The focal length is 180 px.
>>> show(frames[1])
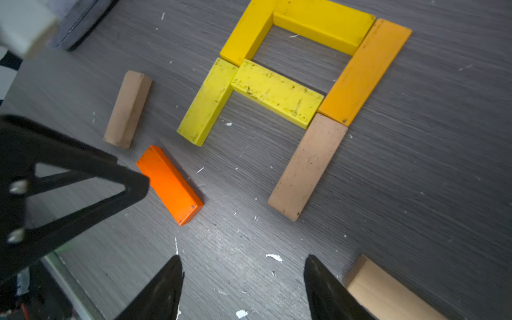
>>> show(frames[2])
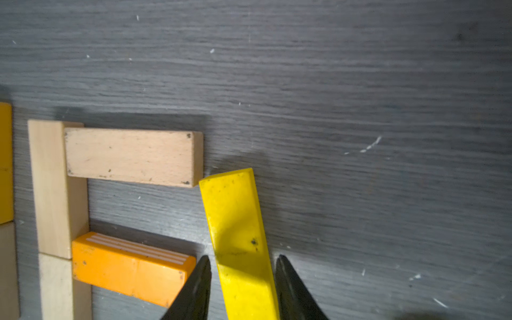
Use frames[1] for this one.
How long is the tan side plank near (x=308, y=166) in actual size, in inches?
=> ~3.5 inches.
